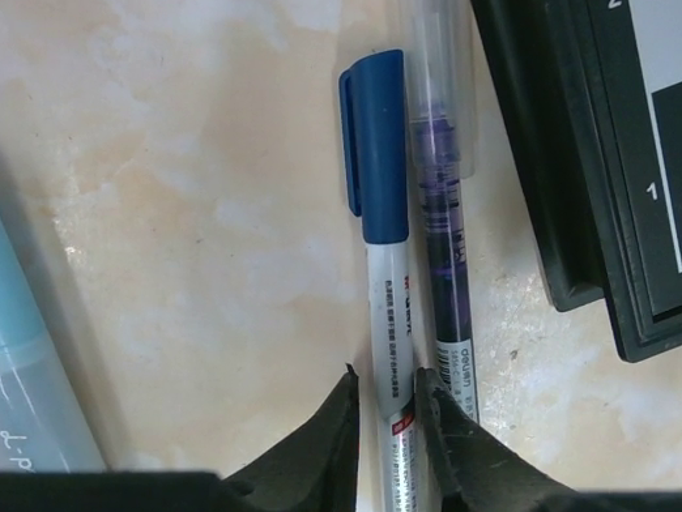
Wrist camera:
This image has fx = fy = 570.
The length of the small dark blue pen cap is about 4.0 cm.
